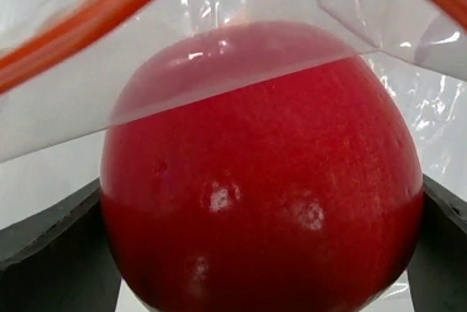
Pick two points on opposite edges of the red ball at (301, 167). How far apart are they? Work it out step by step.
True span ≈ 7.1 cm
Opposite edges: (109, 232), (408, 132)
Span in the image = √((408 - 109)² + (232 - 132)²) = 315 px
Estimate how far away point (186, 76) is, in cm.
10.5
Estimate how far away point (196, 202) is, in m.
0.096
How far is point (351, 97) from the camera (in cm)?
10.6
